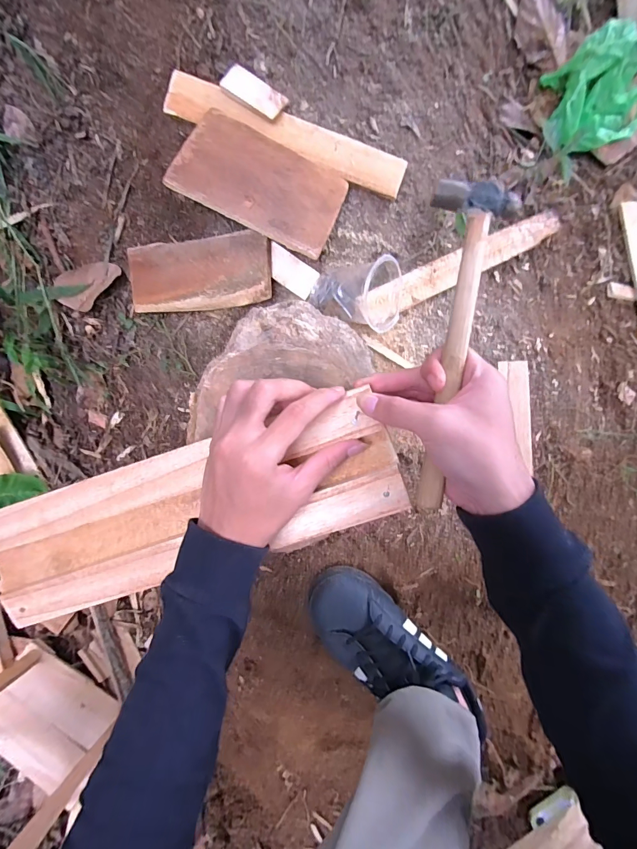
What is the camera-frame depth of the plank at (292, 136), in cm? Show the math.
Opposite edges: (168, 90), (403, 181)
Real span across the view ~ 29.6 cm
Apparent span = sqrt((403 - 168)**2 + (181 - 90)**2) = 252 px
Focal length ~ 370 px
Depth = focal length * real span / apparent span = 370 * 29.6 / 252 = 43.5 cm
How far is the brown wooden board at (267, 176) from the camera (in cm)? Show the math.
Opposite edges: (181, 146), (335, 224)
Real span across the view ~ 19.7 cm
Apparent span = sqrt((335 - 181)**2 + (224 - 146)**2) = 173 px
Depth = focal length * real span / apparent span = 370 * 19.7 / 173 = 42.1 cm
